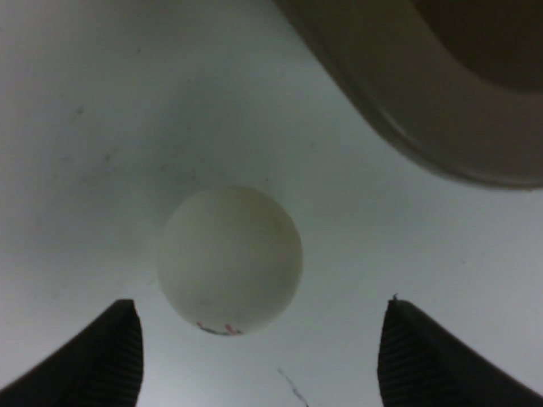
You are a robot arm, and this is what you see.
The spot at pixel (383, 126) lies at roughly 8 centimeters from the camera.
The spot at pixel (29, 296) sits 15 centimeters from the camera.
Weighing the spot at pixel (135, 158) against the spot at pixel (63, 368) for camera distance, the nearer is the spot at pixel (63, 368).
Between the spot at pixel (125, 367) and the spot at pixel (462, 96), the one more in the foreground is the spot at pixel (462, 96).
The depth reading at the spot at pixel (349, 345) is 17 centimeters.
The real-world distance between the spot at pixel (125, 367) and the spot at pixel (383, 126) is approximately 7 centimeters.
